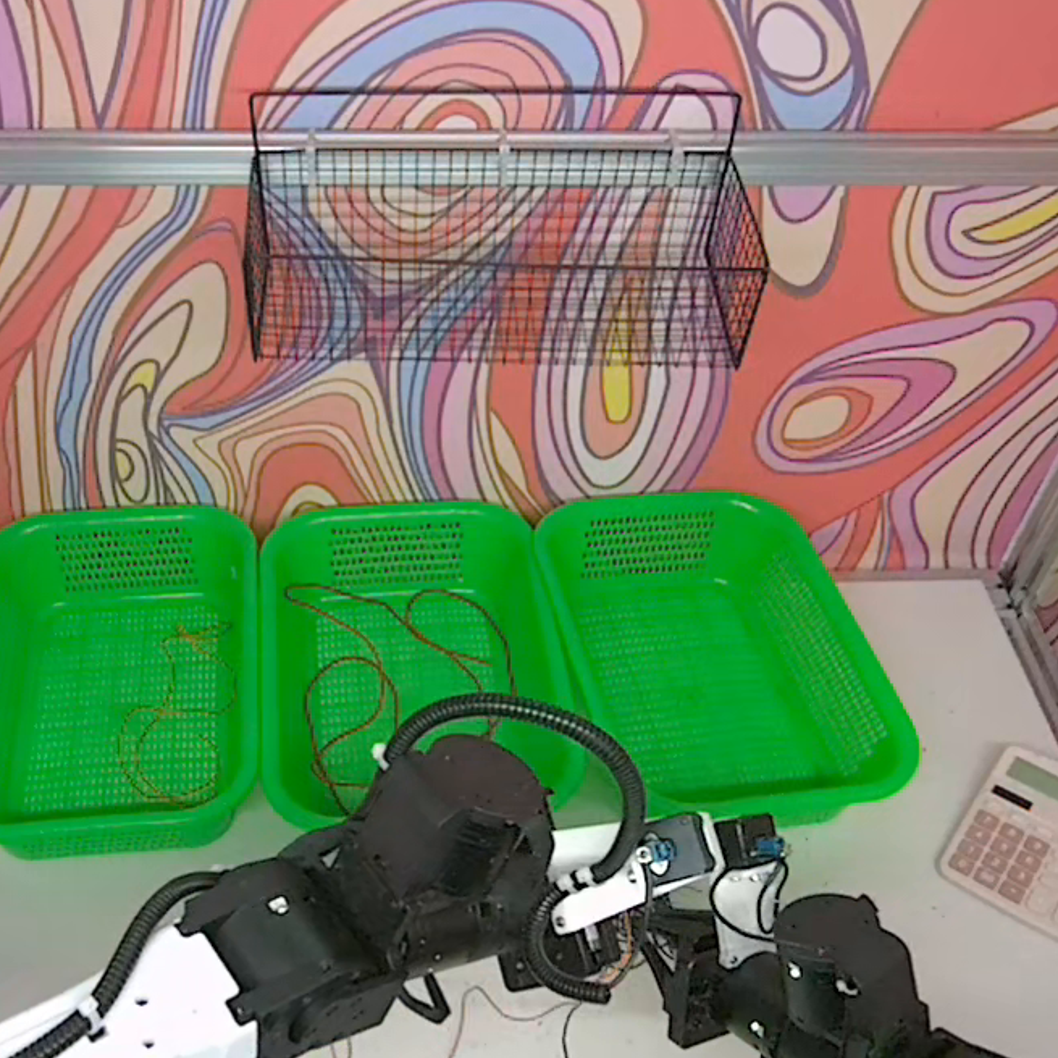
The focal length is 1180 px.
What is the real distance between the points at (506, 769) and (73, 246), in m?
0.700
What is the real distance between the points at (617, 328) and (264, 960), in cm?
76.0
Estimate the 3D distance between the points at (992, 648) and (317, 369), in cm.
73.9
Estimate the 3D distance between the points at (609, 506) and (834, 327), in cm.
26.0
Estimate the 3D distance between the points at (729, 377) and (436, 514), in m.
0.306
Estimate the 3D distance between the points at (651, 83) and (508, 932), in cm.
69.7
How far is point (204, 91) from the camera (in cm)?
91.1
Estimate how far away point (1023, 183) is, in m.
0.980
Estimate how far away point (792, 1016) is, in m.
0.676
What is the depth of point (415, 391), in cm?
111.9
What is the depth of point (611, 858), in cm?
56.2
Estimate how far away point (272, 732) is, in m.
0.995
